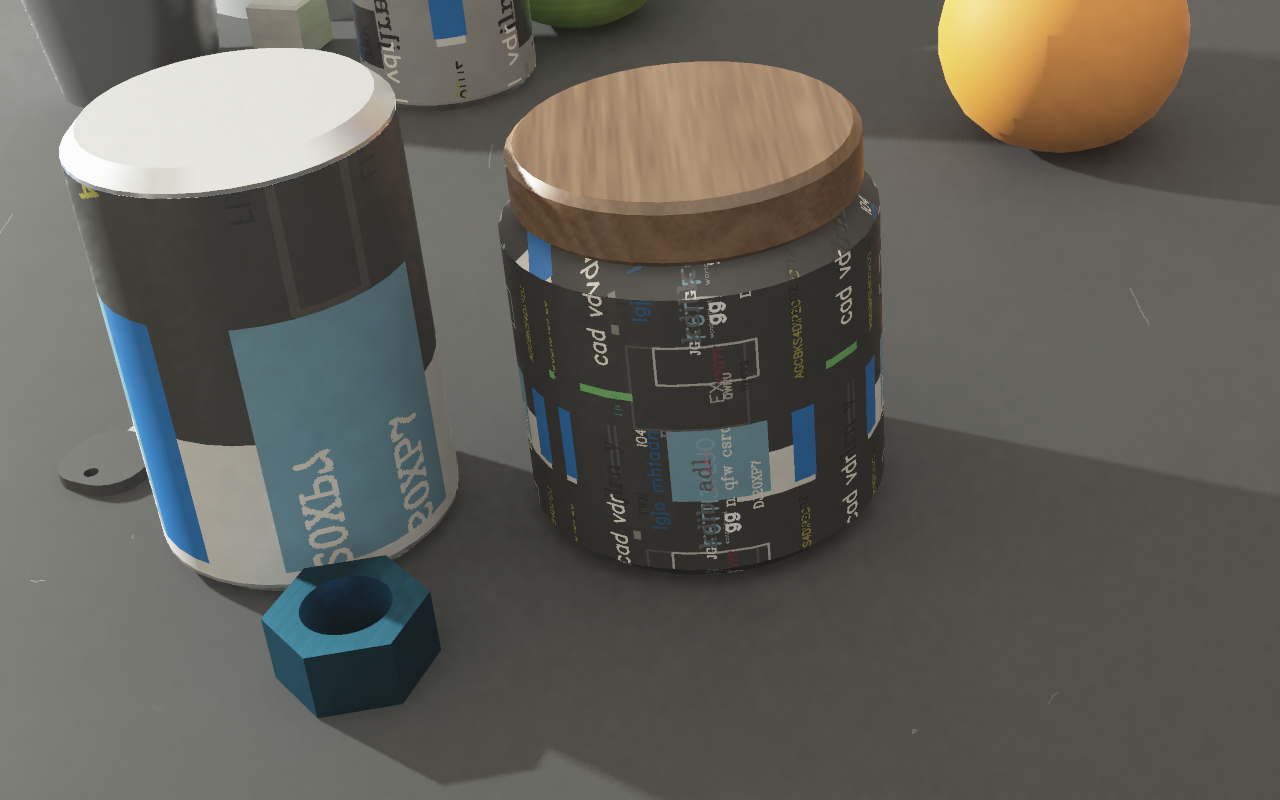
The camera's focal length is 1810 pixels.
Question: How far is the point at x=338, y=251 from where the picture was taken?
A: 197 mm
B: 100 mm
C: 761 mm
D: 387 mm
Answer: D

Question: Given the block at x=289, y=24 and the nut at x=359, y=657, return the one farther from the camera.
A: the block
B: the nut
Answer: A

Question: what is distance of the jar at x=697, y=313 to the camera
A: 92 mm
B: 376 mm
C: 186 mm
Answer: B

